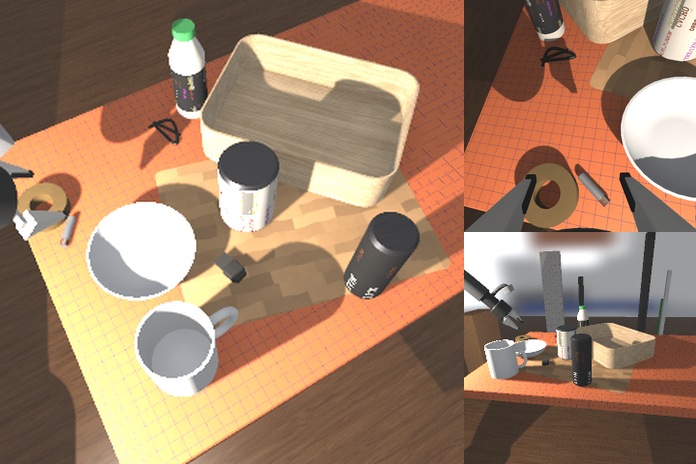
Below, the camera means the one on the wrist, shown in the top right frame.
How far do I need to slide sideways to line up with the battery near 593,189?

From here, 1.9 cm to the right.

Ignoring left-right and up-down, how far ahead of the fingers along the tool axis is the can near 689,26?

Roughly 11.5 cm.

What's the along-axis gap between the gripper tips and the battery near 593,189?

Still 4.9 cm.

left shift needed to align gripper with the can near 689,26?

No

